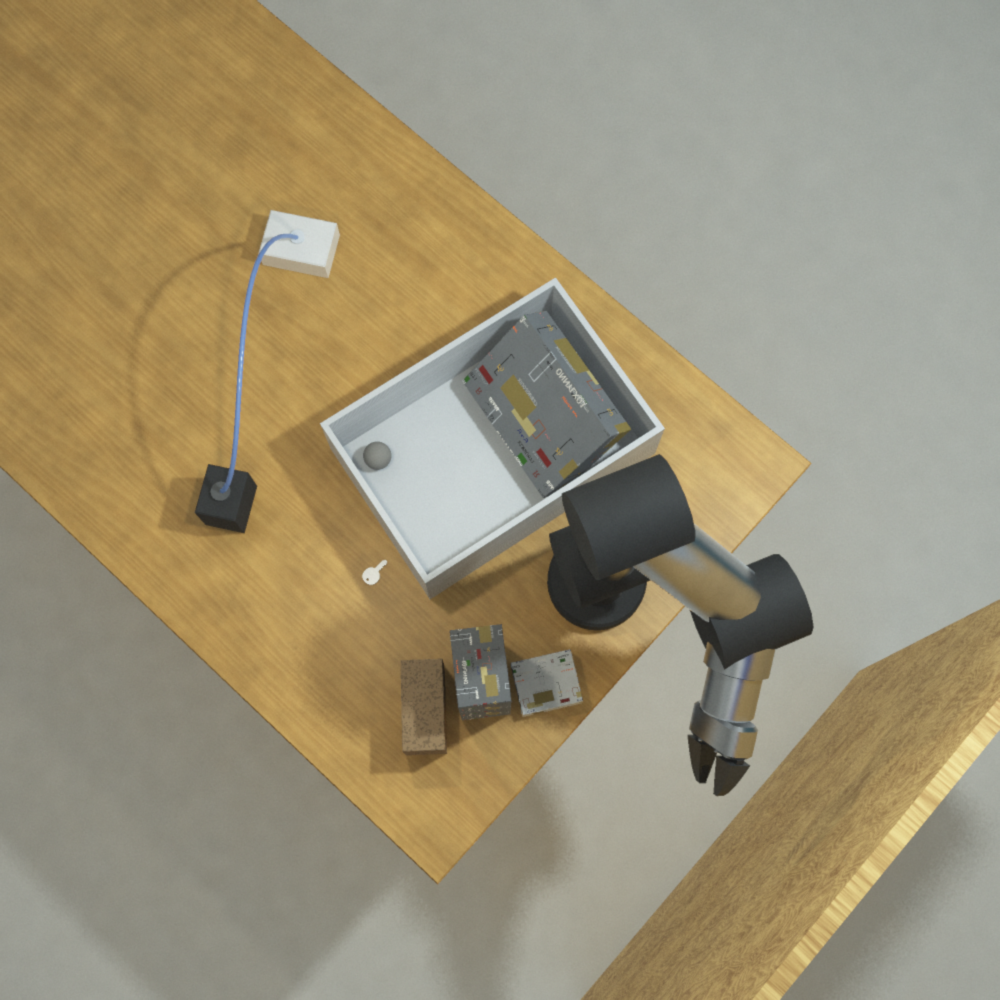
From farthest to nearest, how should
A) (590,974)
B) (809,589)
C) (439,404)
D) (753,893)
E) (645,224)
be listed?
(645,224) > (809,589) > (590,974) > (439,404) > (753,893)

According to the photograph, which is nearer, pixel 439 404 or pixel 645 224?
pixel 439 404

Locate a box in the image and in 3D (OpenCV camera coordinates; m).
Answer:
(545,403), at (0.061, -0.130, 1.879)

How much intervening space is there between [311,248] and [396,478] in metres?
0.358

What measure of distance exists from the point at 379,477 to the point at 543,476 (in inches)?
9.28

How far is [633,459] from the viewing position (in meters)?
1.915

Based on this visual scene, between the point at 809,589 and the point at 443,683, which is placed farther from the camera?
the point at 809,589

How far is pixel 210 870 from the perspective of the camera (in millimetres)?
2537

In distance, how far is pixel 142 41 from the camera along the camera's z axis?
2.135 m

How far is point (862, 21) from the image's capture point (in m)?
2.969

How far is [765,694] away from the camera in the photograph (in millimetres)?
2616

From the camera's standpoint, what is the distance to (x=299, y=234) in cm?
200.3

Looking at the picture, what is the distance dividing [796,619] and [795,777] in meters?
0.776

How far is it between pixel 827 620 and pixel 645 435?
95.9cm

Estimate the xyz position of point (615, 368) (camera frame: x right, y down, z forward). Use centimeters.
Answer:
(15.6, -17.8, 187.7)

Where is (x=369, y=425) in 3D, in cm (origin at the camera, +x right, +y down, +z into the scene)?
(-18.4, -10.5, 195.9)

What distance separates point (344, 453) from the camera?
184.8 cm

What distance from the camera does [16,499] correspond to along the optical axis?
2710 mm
